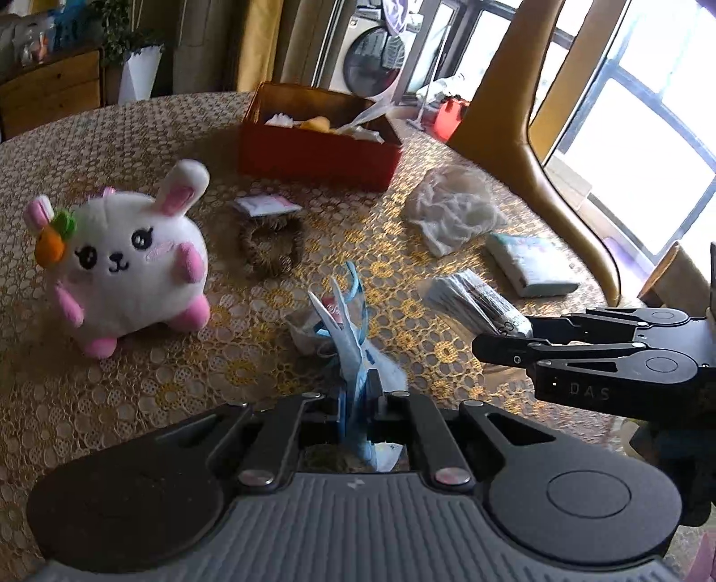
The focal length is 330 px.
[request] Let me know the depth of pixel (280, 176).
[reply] 345mm
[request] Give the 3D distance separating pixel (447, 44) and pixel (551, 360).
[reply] 2725mm
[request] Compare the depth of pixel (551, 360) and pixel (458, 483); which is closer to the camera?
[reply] Pixel (458, 483)
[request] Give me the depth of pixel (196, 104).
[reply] 440mm
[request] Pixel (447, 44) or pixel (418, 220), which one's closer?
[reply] Pixel (418, 220)
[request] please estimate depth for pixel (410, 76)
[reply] 1993mm
